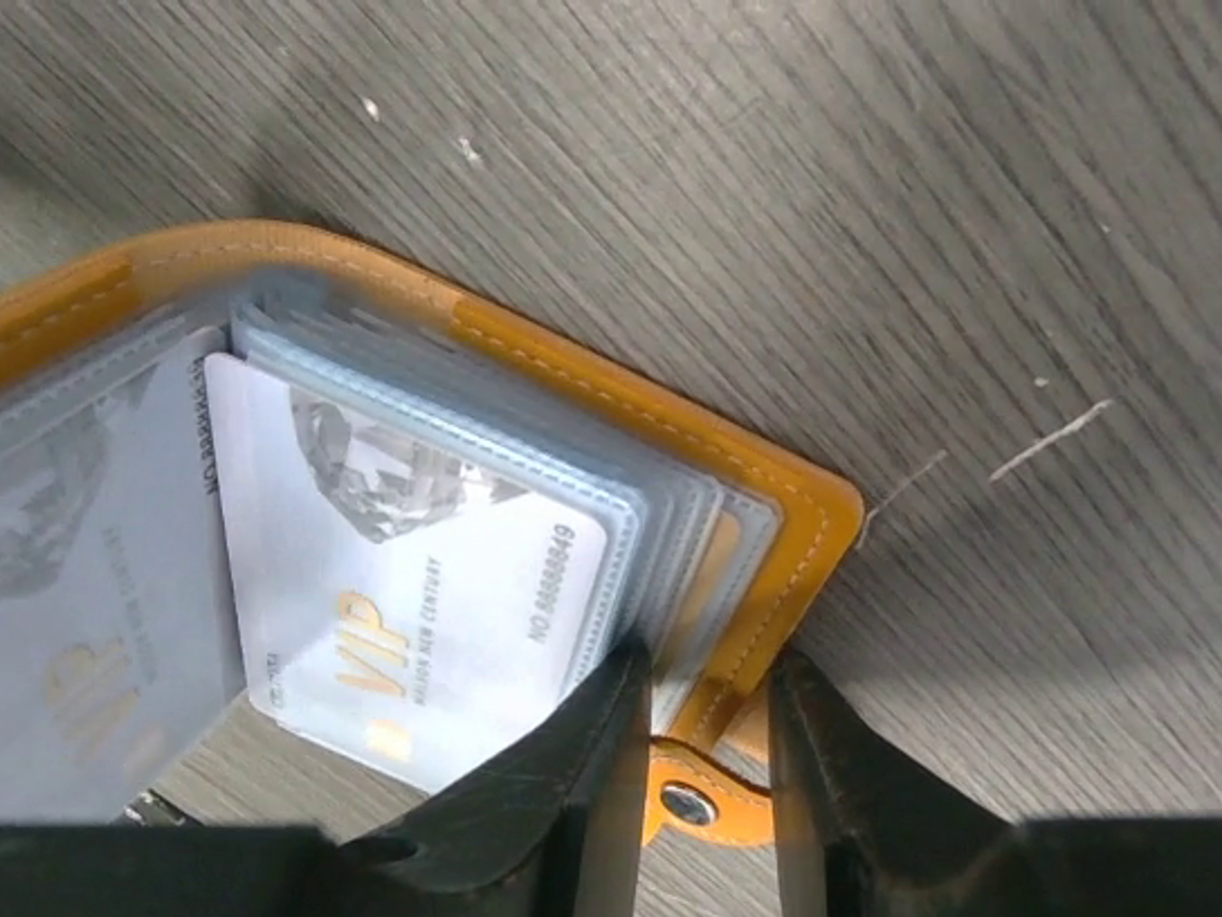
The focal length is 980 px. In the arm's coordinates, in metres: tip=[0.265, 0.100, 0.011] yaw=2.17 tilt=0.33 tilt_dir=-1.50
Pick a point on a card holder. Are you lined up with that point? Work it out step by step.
Card holder: at (10, 338)
Spot straight below the gripper: (703, 669)
Gap right in the image ≈ -0.063 m
Gap up in the image ≈ 0.064 m
Image right, in the arm's axes = (cos(yaw), sin(yaw)) = (cos(2.17), sin(2.17)) = (-0.564, 0.826)
Image up, in the arm's axes = (-sin(yaw), cos(yaw)) = (-0.826, -0.564)
Move = gap right × image right + gap up × image up = -0.063 × (-0.564, 0.826) + 0.064 × (-0.826, -0.564) = (-0.017, -0.088) m
Goal = tip + move = (0.265, 0.100) + (-0.017, -0.088) = (0.248, 0.012) m
Distance to move = √((-0.017)² + (-0.088)²) = 0.090 m
Lined up (within 0.02 m)? 0.090 ≥ 0.02, so no
